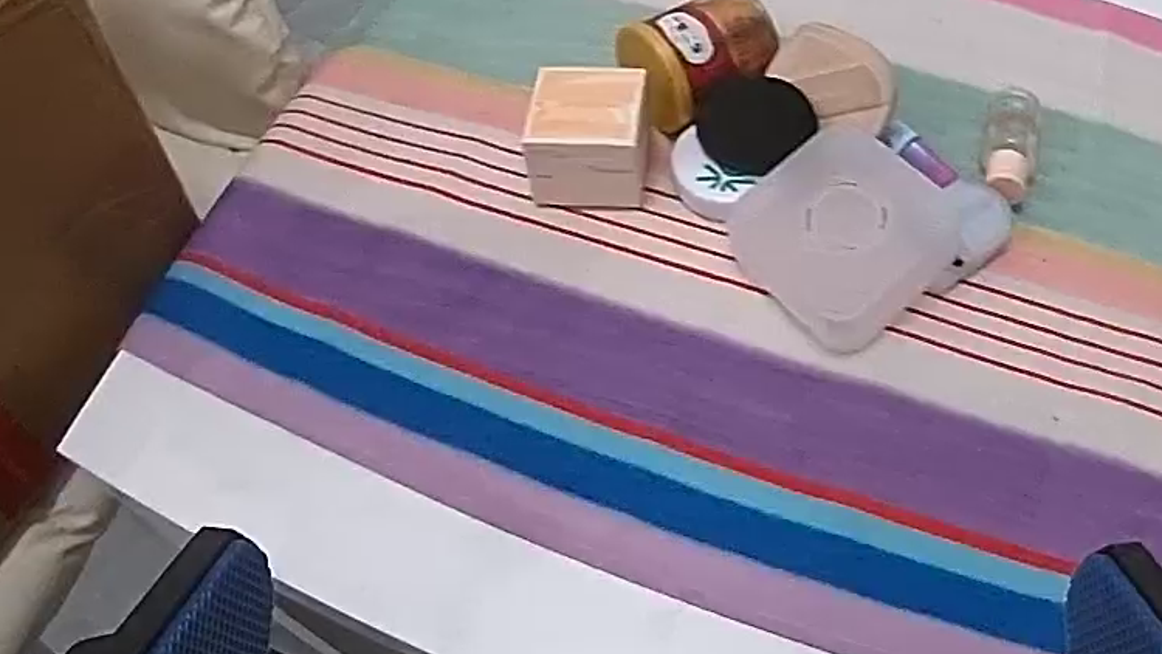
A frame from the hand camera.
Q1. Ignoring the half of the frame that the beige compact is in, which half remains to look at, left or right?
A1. left

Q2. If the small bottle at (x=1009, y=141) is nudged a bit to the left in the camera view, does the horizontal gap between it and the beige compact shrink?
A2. yes

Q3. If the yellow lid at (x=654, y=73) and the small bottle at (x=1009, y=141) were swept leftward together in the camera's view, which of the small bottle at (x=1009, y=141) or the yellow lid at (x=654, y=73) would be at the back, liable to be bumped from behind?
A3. the small bottle

